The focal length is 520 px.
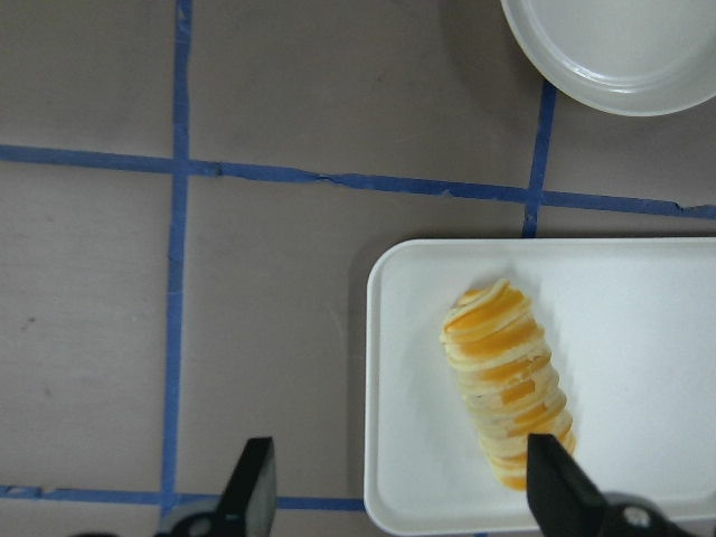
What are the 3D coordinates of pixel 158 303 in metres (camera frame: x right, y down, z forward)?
(-0.140, 0.026, 0.350)

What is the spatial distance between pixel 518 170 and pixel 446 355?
137 millimetres

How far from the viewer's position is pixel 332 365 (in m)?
0.37

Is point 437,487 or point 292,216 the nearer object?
point 292,216

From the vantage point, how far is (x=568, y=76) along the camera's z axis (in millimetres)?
332

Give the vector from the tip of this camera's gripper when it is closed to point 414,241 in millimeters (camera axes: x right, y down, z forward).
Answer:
(22, -76, 184)

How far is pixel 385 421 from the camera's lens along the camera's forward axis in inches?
14.87

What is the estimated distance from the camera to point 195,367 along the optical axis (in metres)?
0.36

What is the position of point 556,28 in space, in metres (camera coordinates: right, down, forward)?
(0.123, -0.152, 0.331)

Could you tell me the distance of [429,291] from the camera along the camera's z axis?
0.36 m

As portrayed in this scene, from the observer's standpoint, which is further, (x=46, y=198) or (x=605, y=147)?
(x=605, y=147)

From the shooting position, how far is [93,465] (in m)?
0.37

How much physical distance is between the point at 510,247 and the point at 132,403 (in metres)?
0.29

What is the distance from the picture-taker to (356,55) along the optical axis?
0.33m

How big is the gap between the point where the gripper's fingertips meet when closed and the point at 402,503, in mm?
262

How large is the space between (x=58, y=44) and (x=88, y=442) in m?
0.27

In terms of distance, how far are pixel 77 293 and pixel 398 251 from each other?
0.22 metres

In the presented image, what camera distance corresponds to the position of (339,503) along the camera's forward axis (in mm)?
388

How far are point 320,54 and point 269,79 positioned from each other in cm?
3.7

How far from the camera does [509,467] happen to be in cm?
35.4

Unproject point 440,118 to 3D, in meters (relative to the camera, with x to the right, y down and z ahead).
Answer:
(0.050, -0.097, 0.343)

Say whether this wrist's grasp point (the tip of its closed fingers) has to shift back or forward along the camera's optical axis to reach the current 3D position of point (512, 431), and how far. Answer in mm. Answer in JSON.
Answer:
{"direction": "forward", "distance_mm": 183}

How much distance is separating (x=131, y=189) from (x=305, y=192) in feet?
0.37

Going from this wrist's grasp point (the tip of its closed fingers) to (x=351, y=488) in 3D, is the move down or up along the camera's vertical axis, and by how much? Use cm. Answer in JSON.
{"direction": "down", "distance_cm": 10.7}

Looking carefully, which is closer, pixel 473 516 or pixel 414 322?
pixel 414 322
